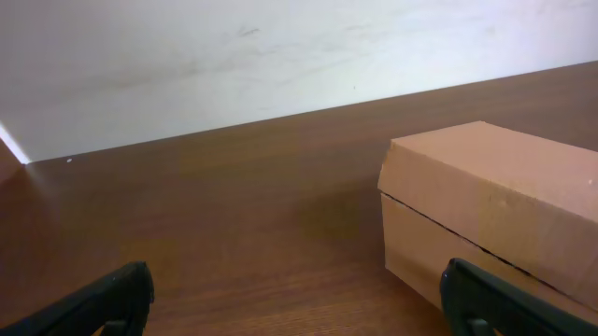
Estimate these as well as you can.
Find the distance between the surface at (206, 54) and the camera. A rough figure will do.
The surface at (206, 54) sits about 0.55 metres away.

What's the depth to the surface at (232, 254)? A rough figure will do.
Depth: 0.33 metres.

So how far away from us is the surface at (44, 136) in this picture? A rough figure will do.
I'd estimate 0.61 metres.

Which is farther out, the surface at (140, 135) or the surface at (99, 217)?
The surface at (140, 135) is further away.

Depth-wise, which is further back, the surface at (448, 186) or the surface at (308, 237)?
Looks like the surface at (308, 237).

